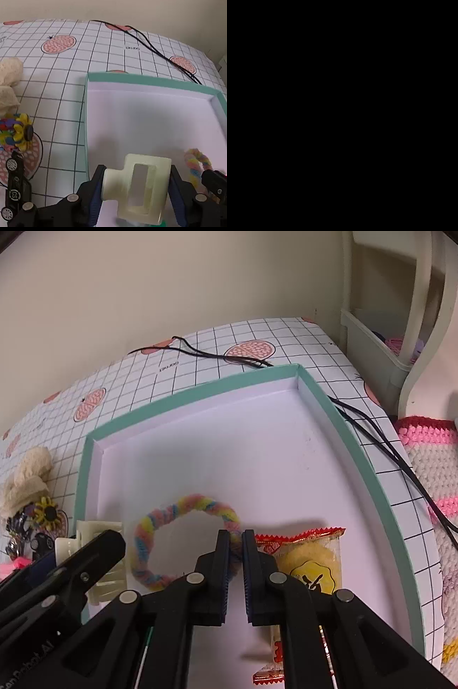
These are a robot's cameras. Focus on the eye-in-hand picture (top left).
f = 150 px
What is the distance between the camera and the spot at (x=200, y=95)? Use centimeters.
Around 26.4 cm.

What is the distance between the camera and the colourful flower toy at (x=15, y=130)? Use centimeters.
Around 13.1 cm.

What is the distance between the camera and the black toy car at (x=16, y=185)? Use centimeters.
Around 10.7 cm.

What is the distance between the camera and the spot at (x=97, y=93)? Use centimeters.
Around 22.6 cm.

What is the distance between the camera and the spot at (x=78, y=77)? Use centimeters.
Around 24.2 cm.

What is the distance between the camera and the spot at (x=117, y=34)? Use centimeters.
Around 34.5 cm.

